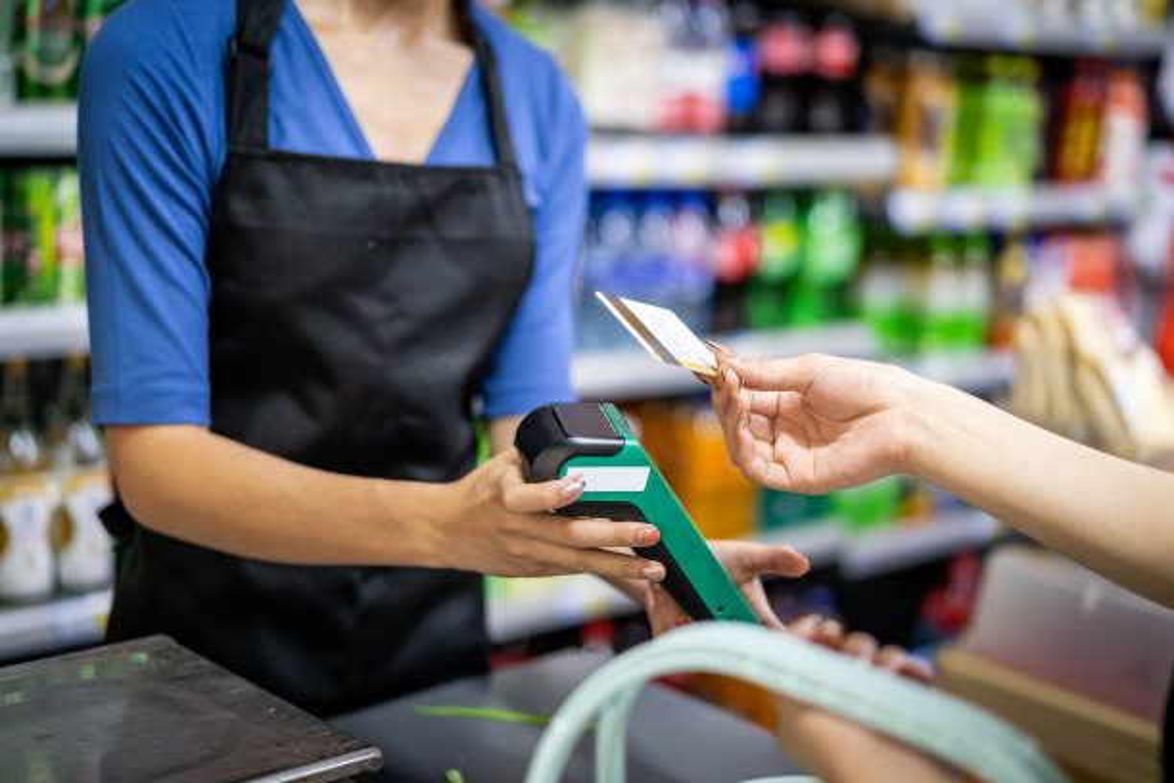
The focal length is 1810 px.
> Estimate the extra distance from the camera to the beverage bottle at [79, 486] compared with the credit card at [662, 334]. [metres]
roughly 0.66 m
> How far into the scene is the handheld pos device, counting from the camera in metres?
roughly 1.11 m
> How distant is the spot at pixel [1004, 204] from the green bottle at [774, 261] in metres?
roughly 0.46 m
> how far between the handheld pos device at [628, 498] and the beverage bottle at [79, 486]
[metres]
roughly 0.85 m
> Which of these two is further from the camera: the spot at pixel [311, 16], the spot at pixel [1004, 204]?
the spot at pixel [1004, 204]
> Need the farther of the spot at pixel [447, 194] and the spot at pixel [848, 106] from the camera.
the spot at pixel [848, 106]
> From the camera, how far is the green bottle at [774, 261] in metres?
roughly 2.44 m
